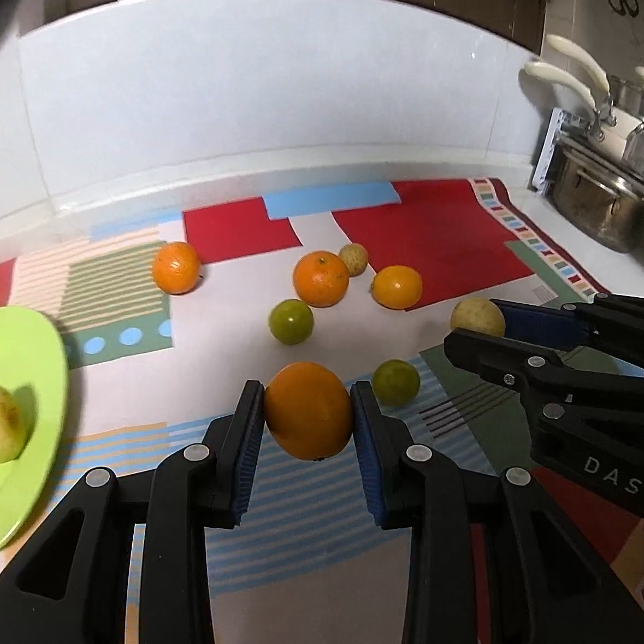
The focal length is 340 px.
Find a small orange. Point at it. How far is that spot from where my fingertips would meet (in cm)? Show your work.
Where the fingertips would meet: pixel (306, 392), depth ≈ 13.1 cm
Small orange: pixel (306, 406), depth ≈ 10.3 cm
Forward = object depth - fingertip depth = 10.3 - 13.1 = -2.8 cm
Right of the fingertips ≈ 0.0 cm
Down from the fingertips ≈ -0.3 cm
Total distance = sqrt(forward^2 + right^2 + down^2) = sqrt((-2.8)^2 + 0.0^2 + (-0.3)^2) = 2.8 cm
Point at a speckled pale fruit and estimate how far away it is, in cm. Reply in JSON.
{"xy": [479, 314], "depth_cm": 14.2}
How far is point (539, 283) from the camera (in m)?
0.285
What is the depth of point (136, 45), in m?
0.208
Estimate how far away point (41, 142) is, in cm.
22.7
